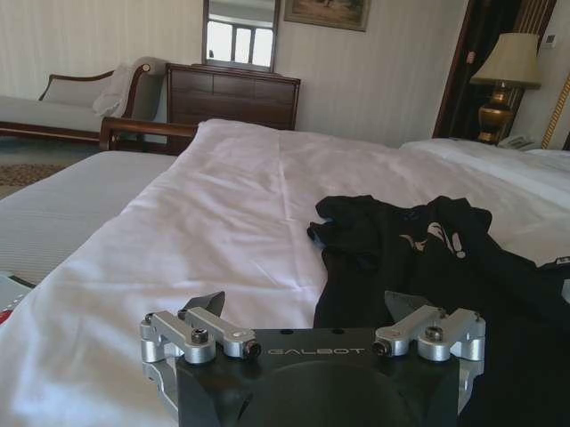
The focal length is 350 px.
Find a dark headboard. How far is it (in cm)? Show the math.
Position in the image: (205, 92)
Endpoints: (168, 93), (297, 100)
Span in pixels = √((297 − 168)² + (100 − 93)²) = 129 px
Real span ≈ 112.8 cm
Depth = focal length × real span / span in pixels = 350 × 112.8 / 129 = 306.0 cm
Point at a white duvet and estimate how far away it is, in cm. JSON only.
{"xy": [218, 224], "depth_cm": 56.8}
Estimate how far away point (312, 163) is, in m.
1.083
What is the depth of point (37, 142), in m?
3.312
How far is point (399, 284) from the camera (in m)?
0.459
